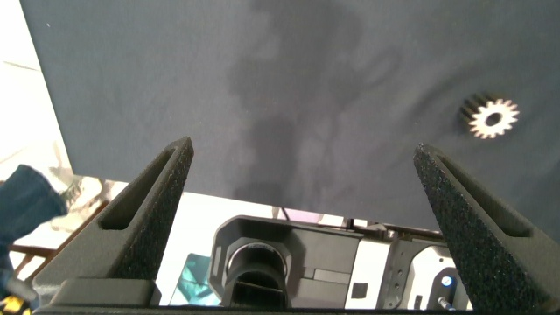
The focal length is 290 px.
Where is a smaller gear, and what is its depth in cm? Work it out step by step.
Pixel: (488, 112)
Endpoints: (483, 138), (493, 96)
Span in pixels = sqrt((493 - 483)^2 + (138 - 96)^2) = 43 px
Actual span: about 4.3 cm
Depth = focal length * actual span / span in pixels = 290 * 4.3 / 43 = 29.0 cm
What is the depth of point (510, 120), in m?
0.277
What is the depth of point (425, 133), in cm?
31.4
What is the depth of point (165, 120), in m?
0.320
